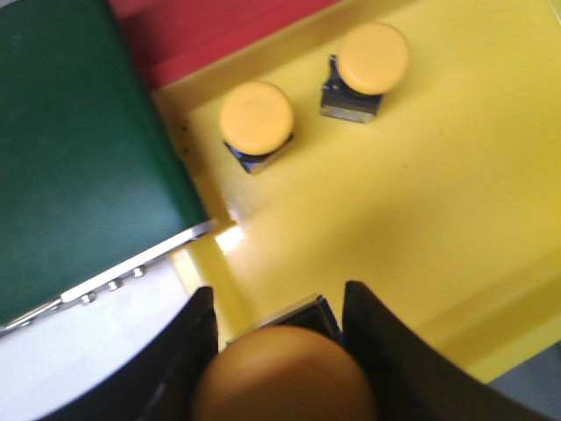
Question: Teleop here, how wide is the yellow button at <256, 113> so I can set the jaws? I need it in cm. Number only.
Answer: 3.7

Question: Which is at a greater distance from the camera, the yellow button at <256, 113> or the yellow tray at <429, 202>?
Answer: yellow tray

